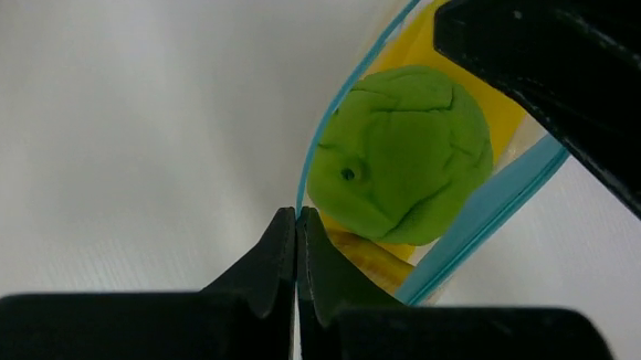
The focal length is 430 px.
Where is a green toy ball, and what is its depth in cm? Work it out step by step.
Location: (405, 149)
Opposite edges: (348, 228), (456, 84)
Apparent span = sqrt((456 - 348)**2 + (228 - 84)**2) = 180 px
Actual span ~ 6.2 cm
Distance from the camera = focal length * actual span / apparent span = 430 * 6.2 / 180 = 14.8 cm
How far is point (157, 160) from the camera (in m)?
0.286
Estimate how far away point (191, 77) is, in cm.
28.8
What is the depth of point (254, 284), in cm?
8.4
